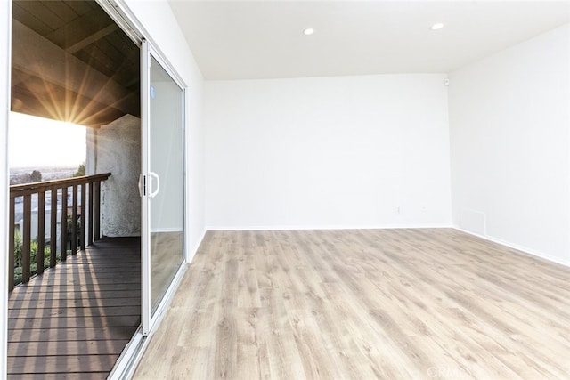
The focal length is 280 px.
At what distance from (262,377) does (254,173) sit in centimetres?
360

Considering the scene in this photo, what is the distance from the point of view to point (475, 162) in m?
4.19

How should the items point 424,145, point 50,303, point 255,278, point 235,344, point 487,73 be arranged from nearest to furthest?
point 235,344, point 50,303, point 255,278, point 487,73, point 424,145

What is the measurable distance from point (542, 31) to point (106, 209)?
18.8 ft

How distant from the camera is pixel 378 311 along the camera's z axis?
6.61 feet

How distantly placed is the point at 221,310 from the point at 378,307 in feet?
3.79

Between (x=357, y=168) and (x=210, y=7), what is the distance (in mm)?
3206

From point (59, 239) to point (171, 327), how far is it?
168 cm

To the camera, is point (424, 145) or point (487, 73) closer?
point (487, 73)

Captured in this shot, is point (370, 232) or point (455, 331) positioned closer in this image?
point (455, 331)

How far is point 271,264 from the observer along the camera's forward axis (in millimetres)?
3039

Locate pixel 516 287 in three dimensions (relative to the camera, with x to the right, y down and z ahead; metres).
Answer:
(2.00, 0.84, 2.43)

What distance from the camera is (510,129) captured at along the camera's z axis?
3.59 meters

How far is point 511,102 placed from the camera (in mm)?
3562

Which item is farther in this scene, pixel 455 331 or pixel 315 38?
pixel 315 38

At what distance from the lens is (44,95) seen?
1.72 m

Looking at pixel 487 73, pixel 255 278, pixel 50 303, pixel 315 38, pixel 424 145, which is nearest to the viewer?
pixel 50 303

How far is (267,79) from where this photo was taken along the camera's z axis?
4.70m

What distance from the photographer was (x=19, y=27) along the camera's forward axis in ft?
3.33

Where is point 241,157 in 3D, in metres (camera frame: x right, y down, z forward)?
(-0.73, -0.56, 4.75)

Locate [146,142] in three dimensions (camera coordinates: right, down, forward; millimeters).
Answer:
(-887, -302, 1796)

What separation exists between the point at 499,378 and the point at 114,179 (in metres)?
4.39

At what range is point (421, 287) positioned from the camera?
7.98ft
